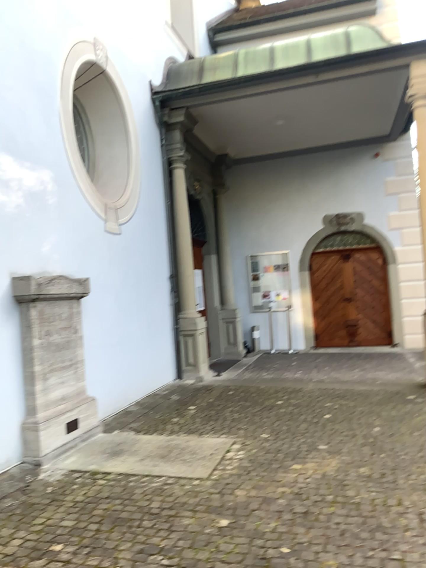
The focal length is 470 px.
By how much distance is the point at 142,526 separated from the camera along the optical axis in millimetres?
2807

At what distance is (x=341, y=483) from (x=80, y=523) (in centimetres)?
174

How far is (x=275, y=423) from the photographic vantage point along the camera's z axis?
184 inches

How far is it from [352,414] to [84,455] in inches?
105

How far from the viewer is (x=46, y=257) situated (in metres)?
4.31

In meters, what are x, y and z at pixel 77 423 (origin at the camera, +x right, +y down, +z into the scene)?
(-1.19, 1.30, 4.19)

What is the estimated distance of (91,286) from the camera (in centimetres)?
488

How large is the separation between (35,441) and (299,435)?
2.30 m

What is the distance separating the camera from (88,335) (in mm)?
4664

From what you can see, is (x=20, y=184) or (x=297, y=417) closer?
(x=20, y=184)

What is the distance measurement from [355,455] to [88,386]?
247cm

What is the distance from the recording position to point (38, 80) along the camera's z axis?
167 inches

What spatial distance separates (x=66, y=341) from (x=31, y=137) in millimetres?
1878

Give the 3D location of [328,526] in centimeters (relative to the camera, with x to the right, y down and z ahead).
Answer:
(65, 140, 265)

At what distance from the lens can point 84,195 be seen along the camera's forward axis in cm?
489

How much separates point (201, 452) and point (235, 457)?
0.32m

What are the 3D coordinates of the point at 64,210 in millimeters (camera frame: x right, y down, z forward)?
(-1450, -658, 4625)

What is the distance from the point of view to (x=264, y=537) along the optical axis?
2551 mm

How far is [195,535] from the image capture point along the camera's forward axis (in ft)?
8.62
